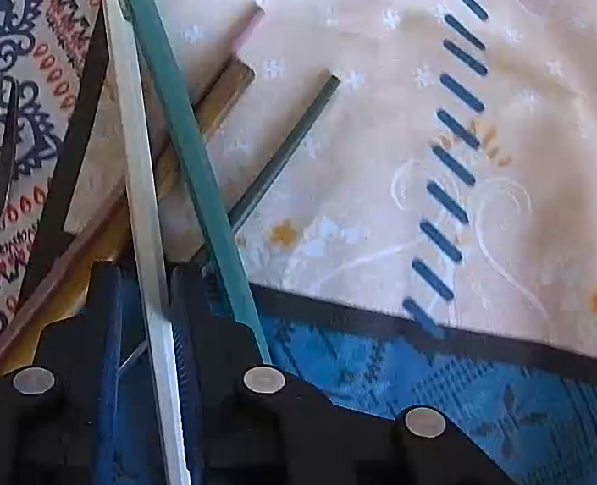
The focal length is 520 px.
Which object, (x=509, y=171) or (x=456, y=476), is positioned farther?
(x=509, y=171)

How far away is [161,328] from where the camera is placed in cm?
12.2

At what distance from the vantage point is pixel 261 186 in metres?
0.135

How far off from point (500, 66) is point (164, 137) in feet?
0.322

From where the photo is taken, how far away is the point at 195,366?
3.27 inches

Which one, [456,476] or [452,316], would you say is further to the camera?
[452,316]

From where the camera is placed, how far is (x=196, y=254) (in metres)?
0.132

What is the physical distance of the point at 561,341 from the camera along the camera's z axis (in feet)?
0.428

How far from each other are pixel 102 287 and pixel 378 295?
70 millimetres

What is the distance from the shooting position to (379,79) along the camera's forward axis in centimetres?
13.8

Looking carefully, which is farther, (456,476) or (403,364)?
(403,364)

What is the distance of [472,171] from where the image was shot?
13.7 cm

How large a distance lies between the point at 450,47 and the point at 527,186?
44mm

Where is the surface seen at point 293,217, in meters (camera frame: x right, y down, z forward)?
(-0.001, -0.006, 0.135)

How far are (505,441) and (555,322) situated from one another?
0.034 metres

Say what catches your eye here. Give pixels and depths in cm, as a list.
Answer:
- white handle [140,168]: 12.3 cm
- green handle [196,150]: 12.5 cm

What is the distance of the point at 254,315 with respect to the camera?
0.413 feet

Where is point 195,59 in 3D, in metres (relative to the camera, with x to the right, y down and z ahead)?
(-0.027, -0.050, 0.136)
